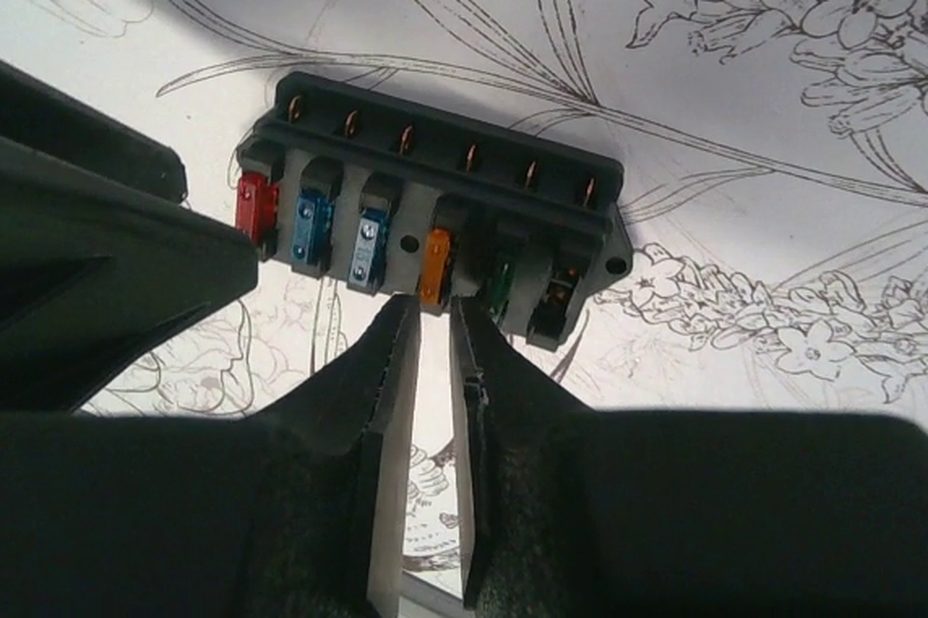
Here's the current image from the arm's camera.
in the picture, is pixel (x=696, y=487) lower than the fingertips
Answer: yes
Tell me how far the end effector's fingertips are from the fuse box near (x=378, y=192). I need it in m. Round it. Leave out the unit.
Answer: 0.03
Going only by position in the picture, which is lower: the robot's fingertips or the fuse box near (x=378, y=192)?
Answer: the robot's fingertips
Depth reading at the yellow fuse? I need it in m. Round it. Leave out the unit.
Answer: 0.15
